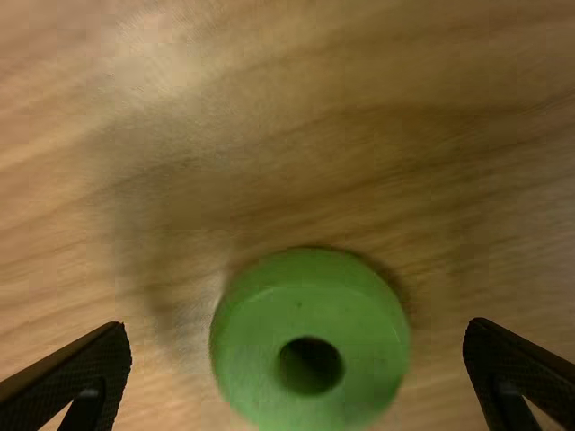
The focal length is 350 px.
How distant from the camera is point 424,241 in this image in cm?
9.8

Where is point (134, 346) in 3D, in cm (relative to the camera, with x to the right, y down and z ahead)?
(-4.9, 4.2, 11.1)

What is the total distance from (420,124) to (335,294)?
0.157ft

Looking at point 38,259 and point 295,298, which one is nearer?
point 295,298

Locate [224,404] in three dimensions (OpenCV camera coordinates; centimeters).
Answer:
(-2.2, 6.4, 11.6)

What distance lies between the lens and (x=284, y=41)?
0.275 ft

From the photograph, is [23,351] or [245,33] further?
[23,351]

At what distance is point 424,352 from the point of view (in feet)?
0.354

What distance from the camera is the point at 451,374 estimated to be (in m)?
0.110

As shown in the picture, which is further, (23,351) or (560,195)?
(23,351)

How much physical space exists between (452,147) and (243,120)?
54 millimetres

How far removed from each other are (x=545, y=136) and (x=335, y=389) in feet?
0.275

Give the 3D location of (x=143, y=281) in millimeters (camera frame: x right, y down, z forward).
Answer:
(-44, 20, 104)

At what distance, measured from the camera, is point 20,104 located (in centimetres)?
9.0

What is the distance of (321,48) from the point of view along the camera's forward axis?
0.084 meters

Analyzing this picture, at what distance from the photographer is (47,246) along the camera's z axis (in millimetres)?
102

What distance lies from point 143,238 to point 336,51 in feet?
0.236

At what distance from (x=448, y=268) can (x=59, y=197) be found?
111 mm

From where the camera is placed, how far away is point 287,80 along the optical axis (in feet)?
0.283

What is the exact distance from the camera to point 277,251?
100mm
